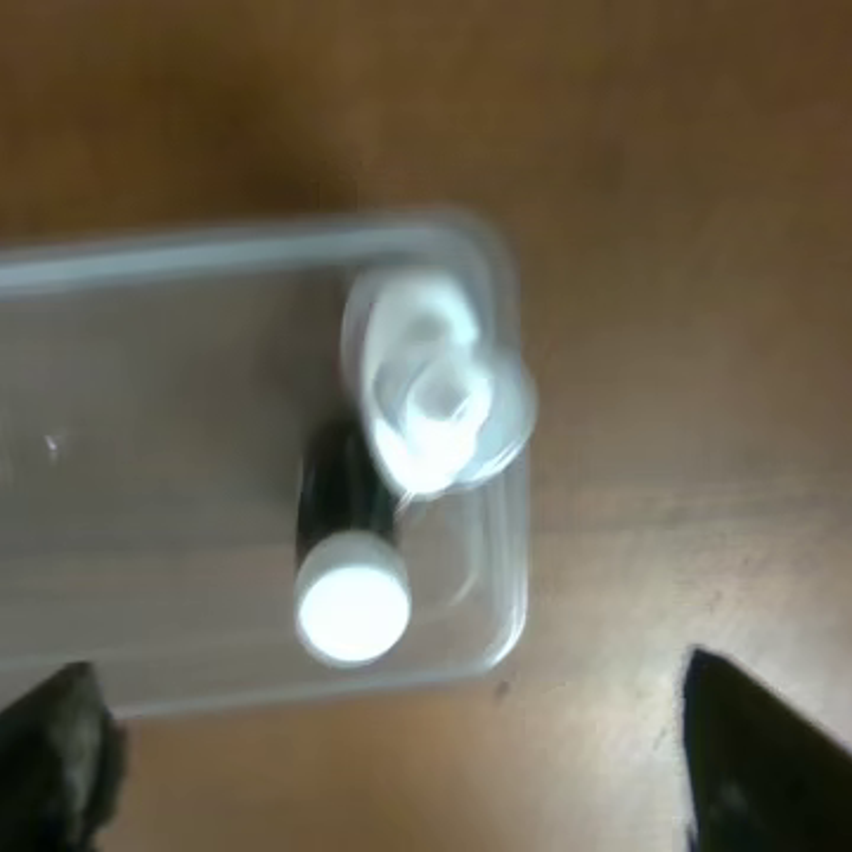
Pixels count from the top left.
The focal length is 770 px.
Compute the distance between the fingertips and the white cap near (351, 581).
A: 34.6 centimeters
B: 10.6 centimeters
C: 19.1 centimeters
B
